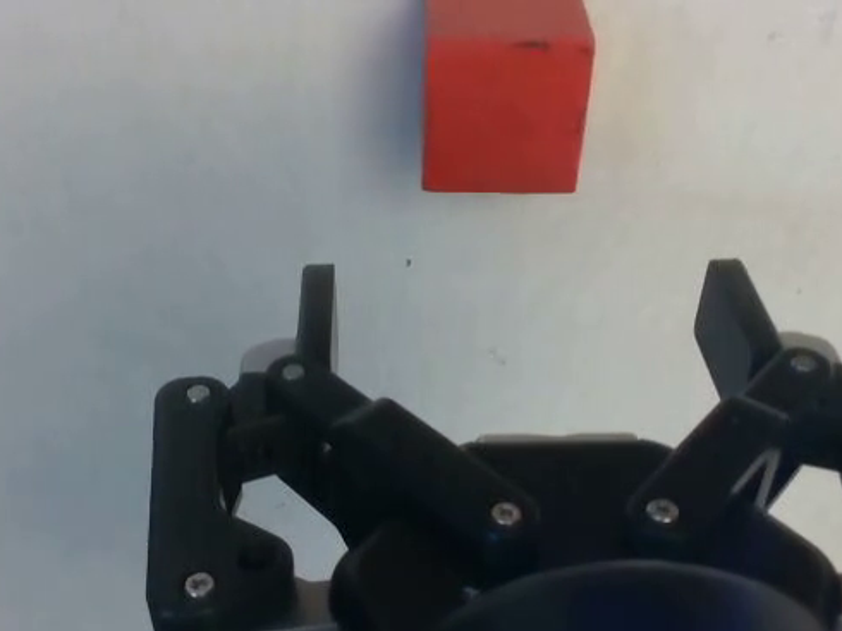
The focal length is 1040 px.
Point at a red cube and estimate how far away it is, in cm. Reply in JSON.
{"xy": [506, 61], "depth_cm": 30.1}
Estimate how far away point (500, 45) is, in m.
0.30
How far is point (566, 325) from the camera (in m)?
0.42
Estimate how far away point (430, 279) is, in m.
0.41
